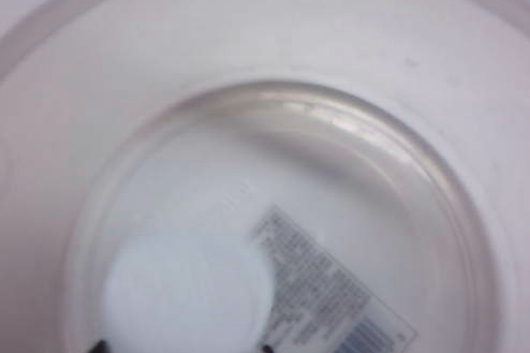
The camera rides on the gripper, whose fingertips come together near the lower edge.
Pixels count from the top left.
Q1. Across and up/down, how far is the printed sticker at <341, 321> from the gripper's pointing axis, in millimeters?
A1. right by 43mm, down by 42mm

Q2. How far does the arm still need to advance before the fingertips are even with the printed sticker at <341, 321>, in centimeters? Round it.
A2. approximately 4cm

